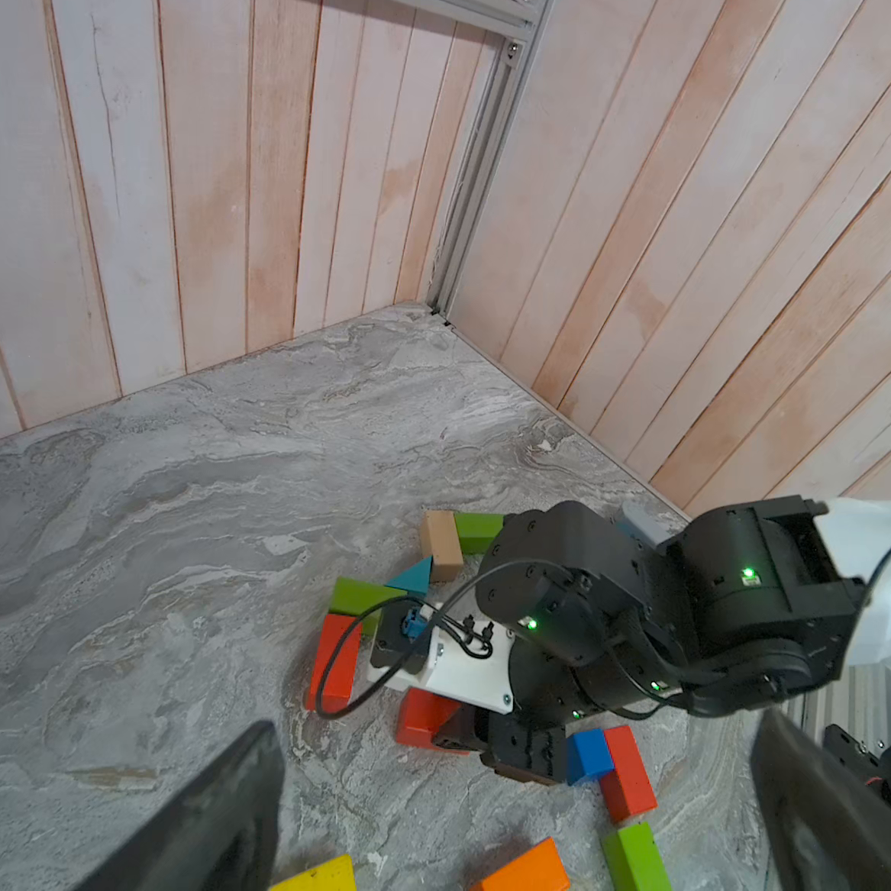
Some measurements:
### Fingertips to the grey-blue slab seen at <65, 596>: how far? Use cm. Number only.
42.9

### Fingertips to the red block seen at <630, 797>: how far? Use cm. Number only.
39.1

### Fingertips to the green block seen at <630, 847>: how far? Use cm. Number only.
38.2

